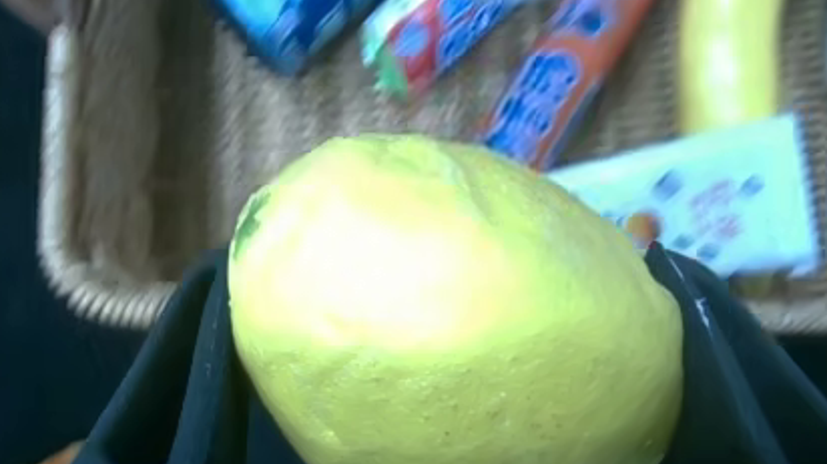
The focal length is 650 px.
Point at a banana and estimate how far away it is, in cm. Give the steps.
Pixel: (739, 19)
Opposite edges: (680, 19), (778, 37)
Size in the image = √((778 - 680)² + (37 - 19)²) = 100 px
Actual size ≈ 3.4 cm
Depth = focal length · actual size / size in the image = 650 · 3.4 / 100 = 22.1 cm
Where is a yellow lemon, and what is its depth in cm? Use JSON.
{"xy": [458, 340], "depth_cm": 8.3}
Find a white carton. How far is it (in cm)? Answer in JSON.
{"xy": [709, 199], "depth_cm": 18.9}
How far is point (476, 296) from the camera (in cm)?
8.4
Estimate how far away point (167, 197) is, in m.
0.25
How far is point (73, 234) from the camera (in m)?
0.19
